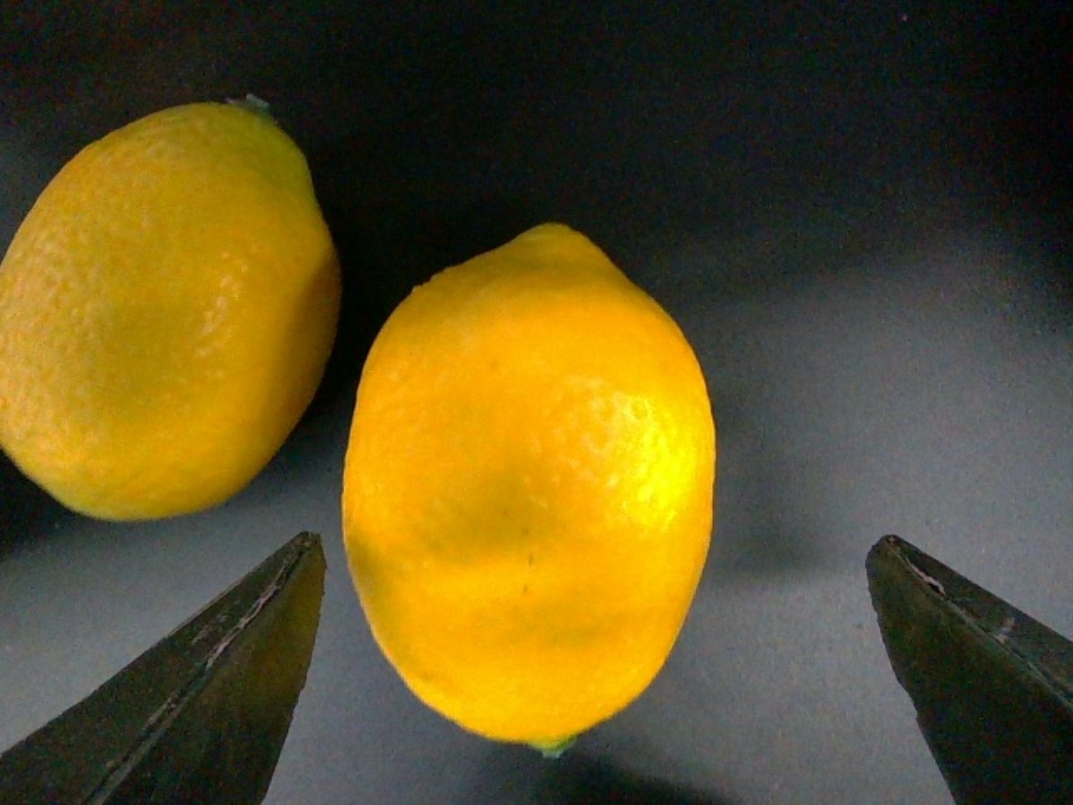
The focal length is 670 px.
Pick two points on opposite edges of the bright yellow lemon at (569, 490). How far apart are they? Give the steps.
Real size ≈ 6.0 cm
Edge pixels: (348, 448), (713, 518)
Apparent size = sqrt((713 - 348)^2 + (518 - 448)^2) = 372 px
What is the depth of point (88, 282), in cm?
10.6
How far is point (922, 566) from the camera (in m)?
0.090
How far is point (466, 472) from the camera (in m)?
0.093
